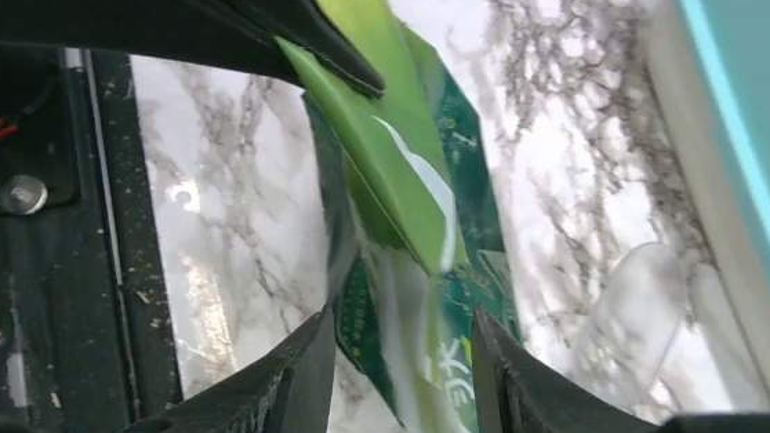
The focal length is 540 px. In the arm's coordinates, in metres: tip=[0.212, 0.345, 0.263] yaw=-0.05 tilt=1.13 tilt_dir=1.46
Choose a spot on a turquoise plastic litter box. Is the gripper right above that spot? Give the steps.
Turquoise plastic litter box: pixel (754, 42)
Where the gripper would land: (393, 337)
Error right in the picture ≈ 0.232 m
Error up in the picture ≈ 0.194 m
Picture right, in the arm's axes = (cos(yaw), sin(yaw)) = (cos(-0.05), sin(-0.05)) = (0.999, -0.050)
Picture up, in the arm's axes = (-sin(yaw), cos(yaw)) = (0.050, 0.999)
Move = error right × picture right + error up × picture up = 0.232 × (0.999, -0.050) + 0.194 × (0.050, 0.999) = (0.241, 0.182) m
New position = tip + move = (0.212, 0.345) + (0.241, 0.182) = (0.453, 0.527) m
Distance to move = √(0.241² + 0.182²) = 0.302 m
Lined up (within 0.02 m)? 0.302 ≥ 0.02, so no
